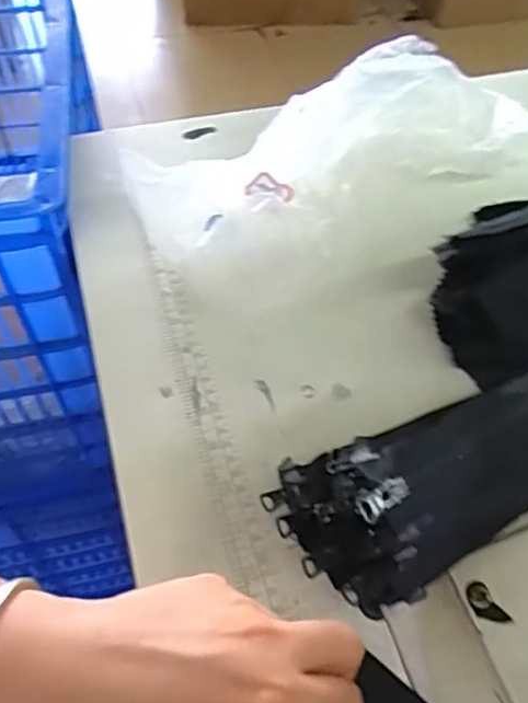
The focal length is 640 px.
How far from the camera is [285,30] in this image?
207.4 cm

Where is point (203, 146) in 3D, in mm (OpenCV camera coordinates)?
(-54, -191, 592)

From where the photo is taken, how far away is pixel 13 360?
0.584 meters

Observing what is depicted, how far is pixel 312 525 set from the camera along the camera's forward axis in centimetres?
33.7

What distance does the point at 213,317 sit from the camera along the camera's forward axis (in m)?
0.447

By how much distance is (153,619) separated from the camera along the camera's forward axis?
256 millimetres

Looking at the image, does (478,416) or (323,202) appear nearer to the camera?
(478,416)

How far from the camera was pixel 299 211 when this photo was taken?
0.472 meters

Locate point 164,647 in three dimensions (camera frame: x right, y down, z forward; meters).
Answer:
(-0.036, 0.110, 0.245)

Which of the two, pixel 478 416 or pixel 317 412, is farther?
pixel 317 412

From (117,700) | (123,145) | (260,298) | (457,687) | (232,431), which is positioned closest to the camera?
(117,700)

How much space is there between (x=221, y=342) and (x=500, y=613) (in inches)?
9.34

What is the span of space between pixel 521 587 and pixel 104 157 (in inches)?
18.24

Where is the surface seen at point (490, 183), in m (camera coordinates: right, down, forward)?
(0.200, -0.148, 0.539)

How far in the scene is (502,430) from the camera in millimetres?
307

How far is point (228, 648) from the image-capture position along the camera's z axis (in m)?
0.247

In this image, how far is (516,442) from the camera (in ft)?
1.007

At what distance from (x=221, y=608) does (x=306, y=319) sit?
0.222 meters

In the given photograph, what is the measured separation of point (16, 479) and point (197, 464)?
0.443 meters

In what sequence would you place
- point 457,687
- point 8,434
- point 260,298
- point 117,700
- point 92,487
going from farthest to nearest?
point 92,487 > point 8,434 > point 260,298 > point 457,687 > point 117,700

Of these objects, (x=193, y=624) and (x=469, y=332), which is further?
(x=469, y=332)

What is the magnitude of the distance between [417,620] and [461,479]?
0.266 ft

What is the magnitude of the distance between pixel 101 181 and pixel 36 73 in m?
0.582
